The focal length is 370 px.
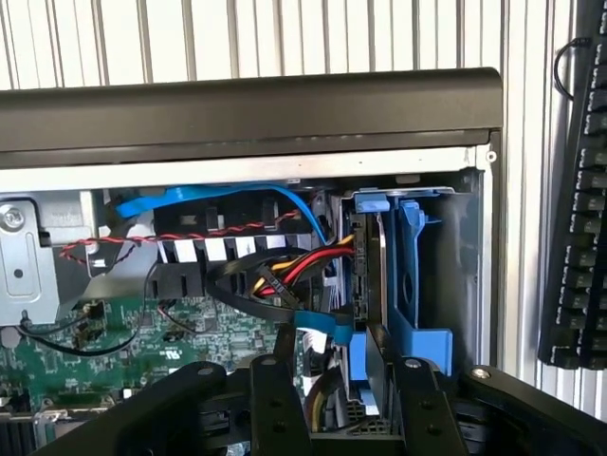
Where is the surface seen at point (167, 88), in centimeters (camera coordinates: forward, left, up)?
(17.5, 6.4, 6.8)

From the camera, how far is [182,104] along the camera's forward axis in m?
0.172

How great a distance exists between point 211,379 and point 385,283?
0.131 metres

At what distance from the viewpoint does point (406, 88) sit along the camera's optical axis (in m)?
0.172

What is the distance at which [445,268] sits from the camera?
0.785ft

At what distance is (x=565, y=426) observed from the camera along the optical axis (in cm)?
7.9

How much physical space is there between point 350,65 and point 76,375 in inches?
15.24

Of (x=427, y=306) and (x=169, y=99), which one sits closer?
(x=169, y=99)

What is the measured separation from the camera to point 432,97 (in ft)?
0.564

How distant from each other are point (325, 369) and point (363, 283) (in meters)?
0.119

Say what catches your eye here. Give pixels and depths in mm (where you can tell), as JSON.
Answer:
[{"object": "blue ribbon cable", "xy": [180, 196]}, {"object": "black keyboard", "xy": [578, 218], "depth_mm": 327}]

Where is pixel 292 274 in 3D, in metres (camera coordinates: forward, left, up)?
(0.164, 0.005, -0.018)

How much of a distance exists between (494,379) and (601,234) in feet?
1.024

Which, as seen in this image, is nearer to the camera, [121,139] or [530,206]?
[121,139]

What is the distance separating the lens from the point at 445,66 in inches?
13.27

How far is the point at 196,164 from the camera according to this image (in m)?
0.176

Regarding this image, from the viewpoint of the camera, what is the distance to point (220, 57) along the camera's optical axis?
1.106ft

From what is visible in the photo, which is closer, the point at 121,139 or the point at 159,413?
the point at 159,413
